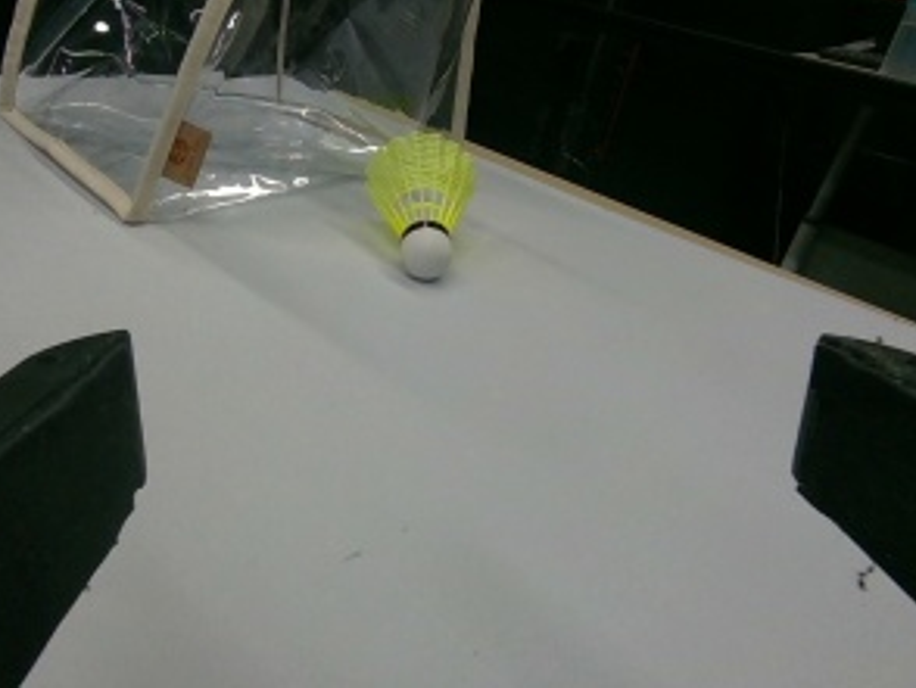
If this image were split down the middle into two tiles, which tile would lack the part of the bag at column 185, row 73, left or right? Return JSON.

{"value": "right"}

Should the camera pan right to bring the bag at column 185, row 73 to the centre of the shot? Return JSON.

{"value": "no"}

